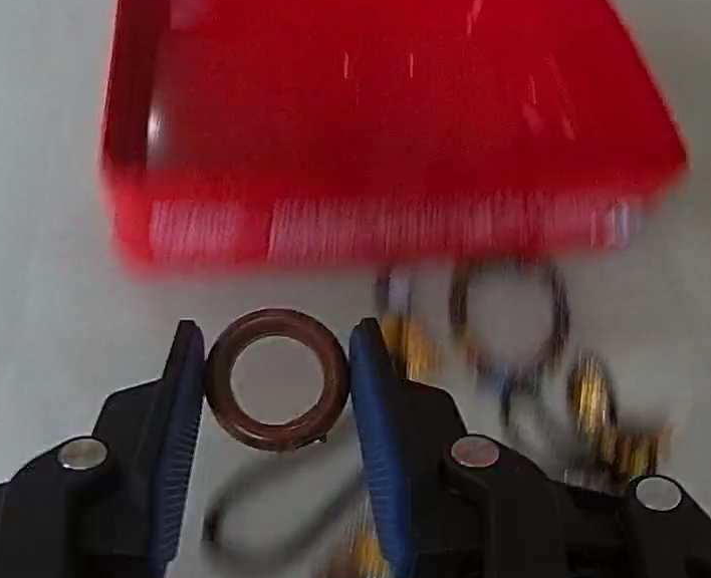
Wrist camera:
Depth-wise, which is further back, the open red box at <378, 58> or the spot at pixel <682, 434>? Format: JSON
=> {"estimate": "open red box at <378, 58>"}
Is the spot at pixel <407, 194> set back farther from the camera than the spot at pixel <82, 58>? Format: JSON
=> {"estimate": false}
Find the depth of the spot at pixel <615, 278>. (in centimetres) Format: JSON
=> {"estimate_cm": 30.0}
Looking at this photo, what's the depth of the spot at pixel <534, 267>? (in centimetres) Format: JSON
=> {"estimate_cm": 29.2}
